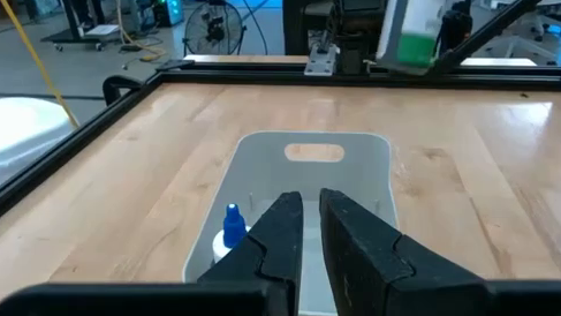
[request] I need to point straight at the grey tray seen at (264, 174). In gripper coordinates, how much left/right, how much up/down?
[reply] left by 2.0 cm; down by 11.1 cm
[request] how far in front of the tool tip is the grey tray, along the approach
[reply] 24.5 cm
